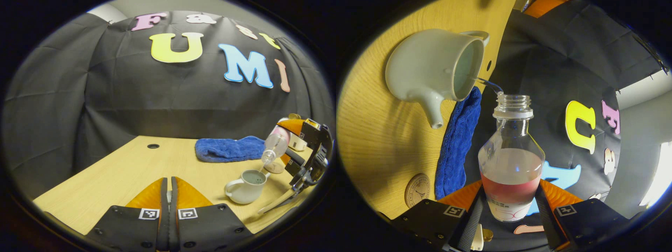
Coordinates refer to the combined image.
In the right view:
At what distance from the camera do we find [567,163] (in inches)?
21.21

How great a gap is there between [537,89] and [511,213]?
0.618m

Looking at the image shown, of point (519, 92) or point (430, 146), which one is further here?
point (519, 92)

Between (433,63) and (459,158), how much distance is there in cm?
26.3

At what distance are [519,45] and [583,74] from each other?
555mm

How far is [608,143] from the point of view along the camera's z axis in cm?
68.9

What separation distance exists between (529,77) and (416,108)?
2.003 feet

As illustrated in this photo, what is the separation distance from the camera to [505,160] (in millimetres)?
80

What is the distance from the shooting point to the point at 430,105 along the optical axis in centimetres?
6.5

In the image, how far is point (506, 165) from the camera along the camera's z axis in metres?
0.079

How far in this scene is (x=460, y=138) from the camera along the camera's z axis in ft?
0.875

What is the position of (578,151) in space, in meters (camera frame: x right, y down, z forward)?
(0.443, 0.172, 0.575)

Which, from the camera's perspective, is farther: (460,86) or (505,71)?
(505,71)

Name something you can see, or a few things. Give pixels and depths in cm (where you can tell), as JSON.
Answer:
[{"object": "blue towel", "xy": [457, 147], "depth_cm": 25.8}, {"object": "clear plastic water bottle", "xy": [511, 165]}, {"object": "round wooden coaster", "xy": [417, 189]}, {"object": "lidless white ceramic teapot", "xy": [428, 71], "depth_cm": 5.4}]

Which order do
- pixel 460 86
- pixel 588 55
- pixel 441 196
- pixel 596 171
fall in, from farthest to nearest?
pixel 596 171 > pixel 588 55 > pixel 441 196 > pixel 460 86

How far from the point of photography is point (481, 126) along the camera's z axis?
0.518m

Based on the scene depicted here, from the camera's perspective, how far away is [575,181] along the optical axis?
53.0 cm

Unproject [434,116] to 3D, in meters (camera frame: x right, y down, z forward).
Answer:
(-0.045, -0.007, 0.065)
